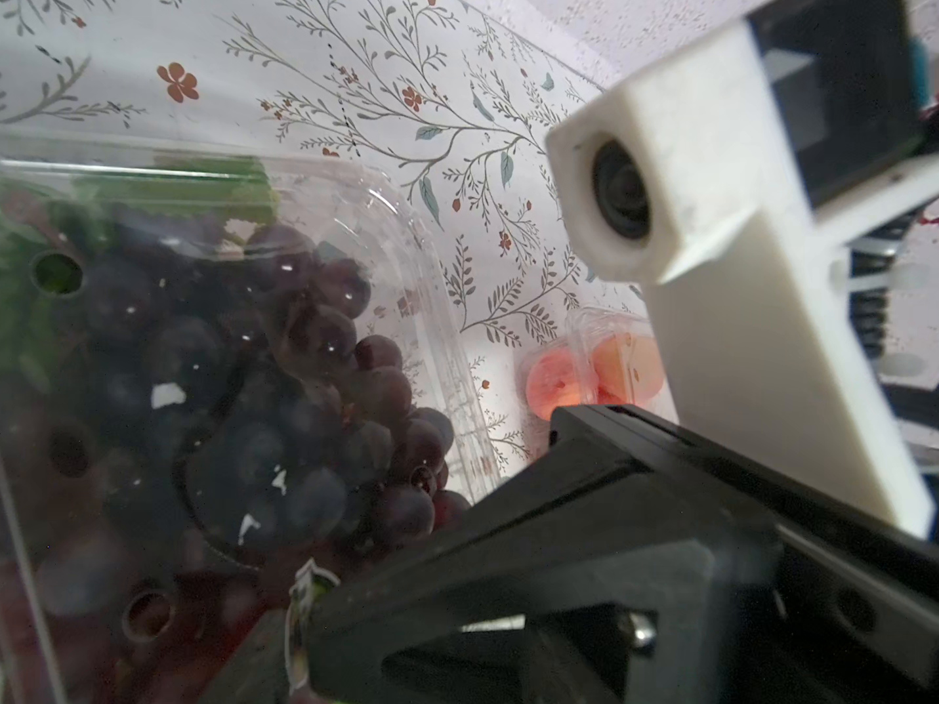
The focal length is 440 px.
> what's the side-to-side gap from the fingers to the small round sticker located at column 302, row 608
2.4 centimetres to the left
